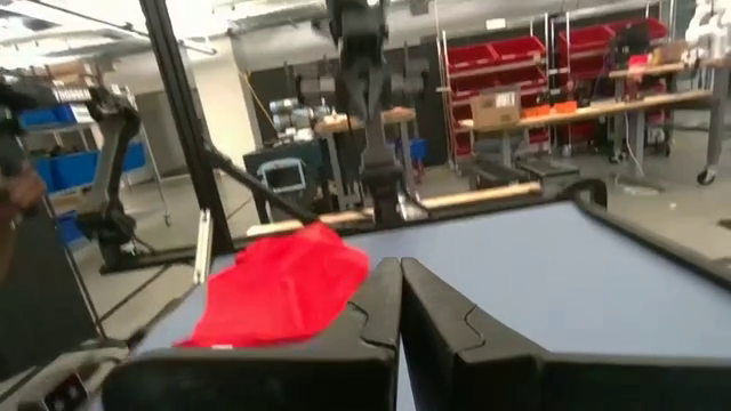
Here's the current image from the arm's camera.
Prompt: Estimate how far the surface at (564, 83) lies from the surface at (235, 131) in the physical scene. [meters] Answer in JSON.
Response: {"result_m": 3.75}

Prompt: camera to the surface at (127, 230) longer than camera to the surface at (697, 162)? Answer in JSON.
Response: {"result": false}

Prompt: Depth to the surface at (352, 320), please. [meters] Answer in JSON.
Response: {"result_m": 0.07}

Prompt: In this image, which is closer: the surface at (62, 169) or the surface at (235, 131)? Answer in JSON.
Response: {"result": "surface at (62, 169)"}

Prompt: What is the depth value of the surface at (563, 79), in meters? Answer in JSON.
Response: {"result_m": 3.89}

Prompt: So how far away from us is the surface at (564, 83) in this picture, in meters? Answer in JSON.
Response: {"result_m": 3.89}

